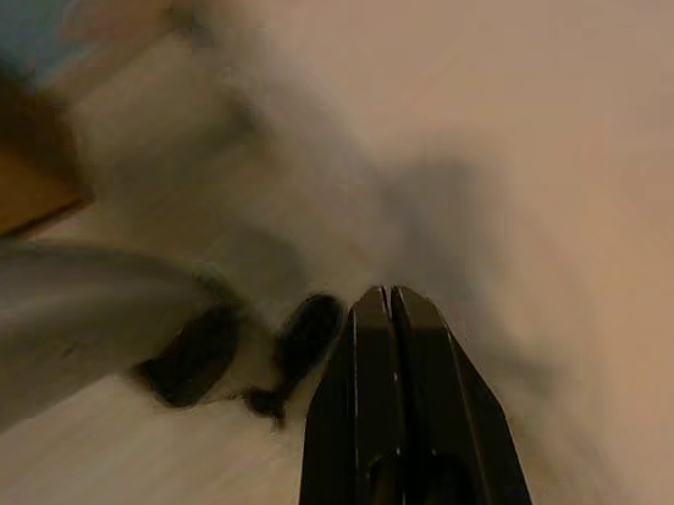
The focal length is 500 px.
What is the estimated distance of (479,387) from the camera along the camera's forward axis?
0.252 feet

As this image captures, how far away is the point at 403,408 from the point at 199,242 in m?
0.82

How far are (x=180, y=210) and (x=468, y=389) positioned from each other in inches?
33.88

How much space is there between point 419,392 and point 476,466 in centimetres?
1.3

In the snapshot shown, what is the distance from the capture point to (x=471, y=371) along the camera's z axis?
7.9 cm

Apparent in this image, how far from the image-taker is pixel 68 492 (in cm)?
87.2

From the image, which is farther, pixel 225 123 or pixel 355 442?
pixel 225 123

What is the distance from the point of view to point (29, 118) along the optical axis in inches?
35.27

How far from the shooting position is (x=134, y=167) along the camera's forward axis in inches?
37.89

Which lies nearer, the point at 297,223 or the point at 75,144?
the point at 297,223

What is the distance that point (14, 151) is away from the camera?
2.763 ft

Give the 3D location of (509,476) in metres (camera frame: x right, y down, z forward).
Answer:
(0.023, 0.030, 0.066)

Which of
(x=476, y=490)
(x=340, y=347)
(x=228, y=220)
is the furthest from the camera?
(x=228, y=220)

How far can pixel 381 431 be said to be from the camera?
6.9 centimetres

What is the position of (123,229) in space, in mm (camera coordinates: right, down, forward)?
(-388, -42, 908)

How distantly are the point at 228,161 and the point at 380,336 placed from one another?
0.84 meters

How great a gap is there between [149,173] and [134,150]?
0.08 metres

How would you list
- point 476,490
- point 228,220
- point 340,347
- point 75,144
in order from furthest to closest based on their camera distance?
point 75,144 → point 228,220 → point 340,347 → point 476,490

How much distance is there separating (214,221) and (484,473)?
827mm

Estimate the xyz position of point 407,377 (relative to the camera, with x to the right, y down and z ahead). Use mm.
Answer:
(11, 19, 77)

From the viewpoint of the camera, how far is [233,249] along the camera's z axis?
865 mm

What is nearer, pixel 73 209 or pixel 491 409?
pixel 491 409

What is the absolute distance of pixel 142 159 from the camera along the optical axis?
0.96m
